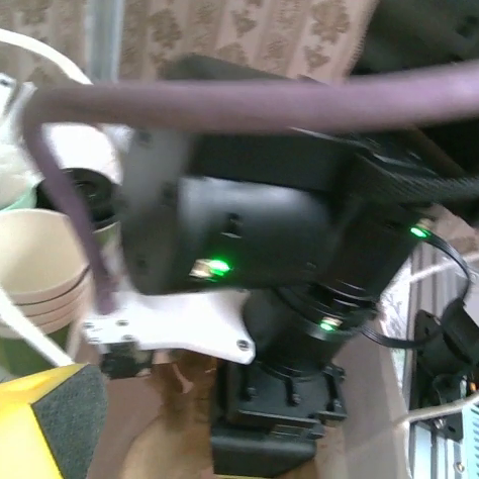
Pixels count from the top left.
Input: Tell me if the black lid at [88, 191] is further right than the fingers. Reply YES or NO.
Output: NO
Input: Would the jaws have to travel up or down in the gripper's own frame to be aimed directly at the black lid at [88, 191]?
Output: Down.
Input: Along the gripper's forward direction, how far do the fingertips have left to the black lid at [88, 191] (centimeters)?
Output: Roughly 31.8 centimeters.
